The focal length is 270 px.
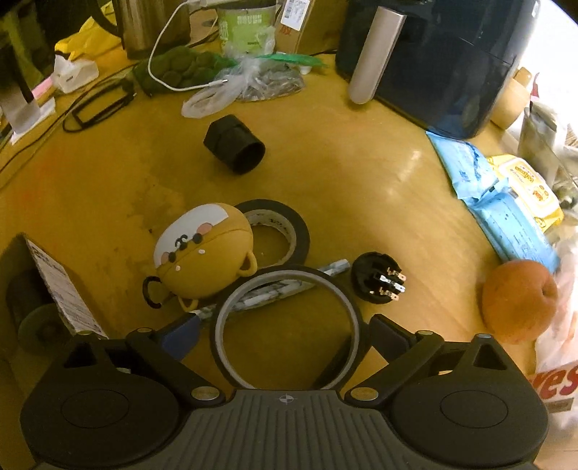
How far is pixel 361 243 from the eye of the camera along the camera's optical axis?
228 mm

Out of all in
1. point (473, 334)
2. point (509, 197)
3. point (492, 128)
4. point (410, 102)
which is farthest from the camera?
point (492, 128)

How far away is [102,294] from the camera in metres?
0.190

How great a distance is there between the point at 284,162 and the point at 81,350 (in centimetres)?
24.4

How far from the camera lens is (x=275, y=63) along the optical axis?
1.054 ft

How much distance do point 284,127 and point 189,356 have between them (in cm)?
25.8

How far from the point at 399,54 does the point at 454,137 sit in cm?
13.8

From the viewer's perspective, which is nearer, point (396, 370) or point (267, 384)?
point (396, 370)

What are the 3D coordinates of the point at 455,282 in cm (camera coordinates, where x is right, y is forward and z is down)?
(15.9, 21.7, 2.9)

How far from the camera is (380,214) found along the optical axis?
245mm

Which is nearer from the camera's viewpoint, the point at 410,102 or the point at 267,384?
the point at 267,384

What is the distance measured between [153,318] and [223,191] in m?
0.129

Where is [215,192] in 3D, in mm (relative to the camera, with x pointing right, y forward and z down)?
(-65, 243, -55)

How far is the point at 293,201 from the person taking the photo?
9.59 inches

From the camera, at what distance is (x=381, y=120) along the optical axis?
0.318m

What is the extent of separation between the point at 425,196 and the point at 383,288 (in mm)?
138

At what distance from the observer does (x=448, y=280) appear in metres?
0.218

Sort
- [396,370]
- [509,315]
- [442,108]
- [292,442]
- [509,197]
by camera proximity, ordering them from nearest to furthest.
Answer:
[292,442], [396,370], [509,315], [509,197], [442,108]

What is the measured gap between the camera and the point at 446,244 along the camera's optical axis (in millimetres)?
235

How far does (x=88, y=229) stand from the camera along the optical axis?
0.216 m

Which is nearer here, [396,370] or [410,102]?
[396,370]

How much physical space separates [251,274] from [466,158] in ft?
0.997

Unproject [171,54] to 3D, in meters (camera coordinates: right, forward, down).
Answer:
(-0.169, 0.297, -0.293)
